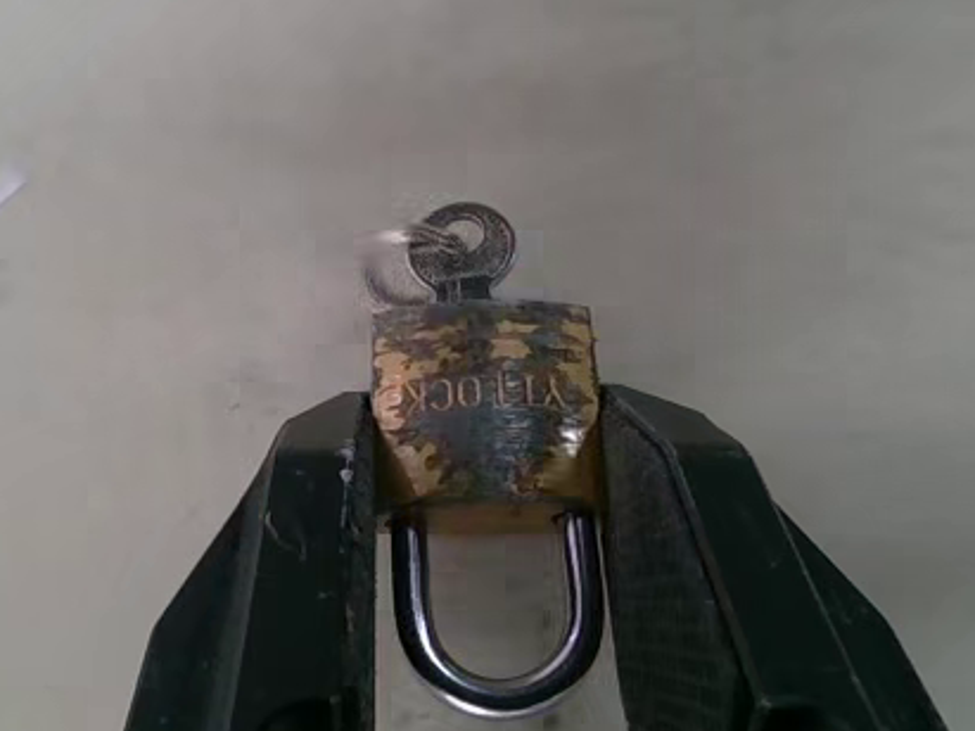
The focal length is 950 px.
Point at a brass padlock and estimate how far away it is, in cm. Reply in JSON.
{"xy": [482, 385], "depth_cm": 9.0}
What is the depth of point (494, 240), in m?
0.10
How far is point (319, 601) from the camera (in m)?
0.07
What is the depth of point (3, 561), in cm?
10.7
